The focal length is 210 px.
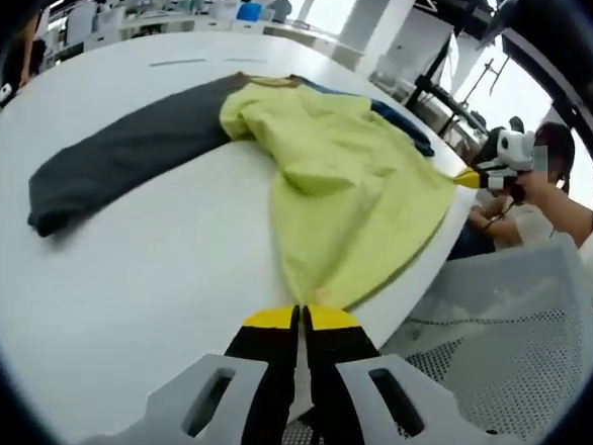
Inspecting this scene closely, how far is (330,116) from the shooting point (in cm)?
24.9

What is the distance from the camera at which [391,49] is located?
307.0 centimetres

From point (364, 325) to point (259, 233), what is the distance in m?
0.100

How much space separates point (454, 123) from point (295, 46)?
1.464 meters

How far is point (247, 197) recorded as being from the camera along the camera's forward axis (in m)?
0.166

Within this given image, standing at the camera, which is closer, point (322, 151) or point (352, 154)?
point (322, 151)

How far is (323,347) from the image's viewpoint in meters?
0.073

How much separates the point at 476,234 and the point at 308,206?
0.754 meters

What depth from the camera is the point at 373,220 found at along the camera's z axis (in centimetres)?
18.1

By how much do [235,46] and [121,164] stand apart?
25.29 inches

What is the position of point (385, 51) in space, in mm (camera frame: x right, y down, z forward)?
(1699, -3281, 2843)

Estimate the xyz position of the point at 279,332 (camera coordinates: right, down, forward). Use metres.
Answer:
(-0.007, 0.048, 0.085)

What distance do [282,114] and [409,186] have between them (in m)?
0.171

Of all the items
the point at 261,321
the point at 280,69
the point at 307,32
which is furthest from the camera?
the point at 307,32

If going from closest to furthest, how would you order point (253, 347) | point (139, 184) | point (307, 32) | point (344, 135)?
point (253, 347) < point (139, 184) < point (344, 135) < point (307, 32)

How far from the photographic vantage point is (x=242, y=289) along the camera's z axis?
124 mm

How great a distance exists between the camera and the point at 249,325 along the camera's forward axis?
0.292ft

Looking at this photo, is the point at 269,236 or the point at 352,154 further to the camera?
the point at 352,154

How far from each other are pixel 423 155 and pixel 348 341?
410mm

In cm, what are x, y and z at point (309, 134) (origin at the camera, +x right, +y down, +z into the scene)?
(1.3, -9.0, 20.5)

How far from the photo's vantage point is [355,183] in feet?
0.584

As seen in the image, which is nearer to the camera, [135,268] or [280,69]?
[135,268]

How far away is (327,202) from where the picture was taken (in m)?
0.169
